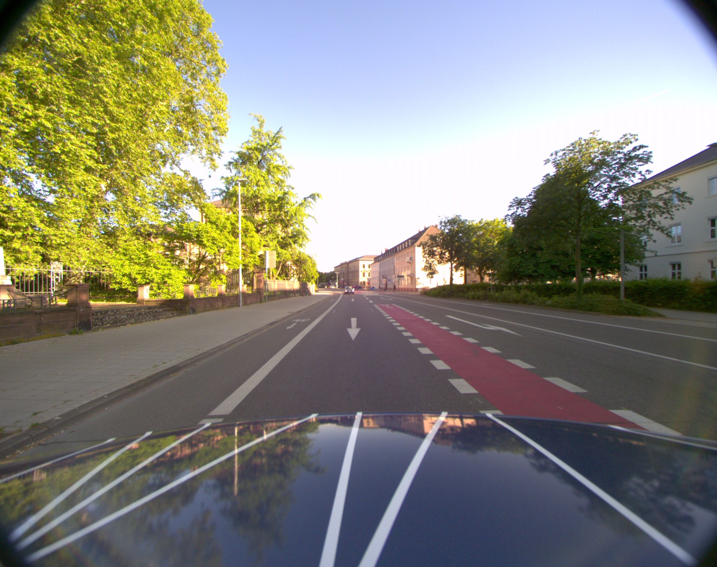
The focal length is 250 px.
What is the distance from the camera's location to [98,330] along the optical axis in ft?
27.3

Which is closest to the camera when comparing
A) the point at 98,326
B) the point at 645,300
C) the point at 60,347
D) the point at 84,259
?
the point at 60,347

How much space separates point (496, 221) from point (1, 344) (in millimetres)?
46677

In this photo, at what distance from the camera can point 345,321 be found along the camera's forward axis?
11417 mm

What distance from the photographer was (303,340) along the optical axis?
7.70m

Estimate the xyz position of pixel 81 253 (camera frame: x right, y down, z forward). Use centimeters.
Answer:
(-2407, -282, 2176)

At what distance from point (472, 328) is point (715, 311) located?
14.7 metres

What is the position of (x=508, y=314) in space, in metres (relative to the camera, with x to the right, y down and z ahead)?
(7.86, 1.50, 13.33)

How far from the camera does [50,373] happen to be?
4.67m

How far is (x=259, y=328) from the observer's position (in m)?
9.69

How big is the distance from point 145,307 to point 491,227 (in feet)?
163

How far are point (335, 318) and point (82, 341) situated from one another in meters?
8.75

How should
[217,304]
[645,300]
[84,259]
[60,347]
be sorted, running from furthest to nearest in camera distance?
[84,259]
[645,300]
[217,304]
[60,347]

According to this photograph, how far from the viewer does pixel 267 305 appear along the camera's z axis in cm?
1983

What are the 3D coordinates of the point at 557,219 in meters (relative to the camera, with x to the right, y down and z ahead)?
(12.06, -4.09, 15.36)

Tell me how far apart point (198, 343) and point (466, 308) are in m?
15.3

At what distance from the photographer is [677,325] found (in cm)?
1025

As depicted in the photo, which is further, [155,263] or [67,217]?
[67,217]

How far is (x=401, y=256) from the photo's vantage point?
72.9 m

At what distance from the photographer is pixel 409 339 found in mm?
7539

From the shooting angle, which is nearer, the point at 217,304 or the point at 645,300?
the point at 217,304

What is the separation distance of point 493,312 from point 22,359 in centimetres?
1747

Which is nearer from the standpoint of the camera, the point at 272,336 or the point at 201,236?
the point at 272,336
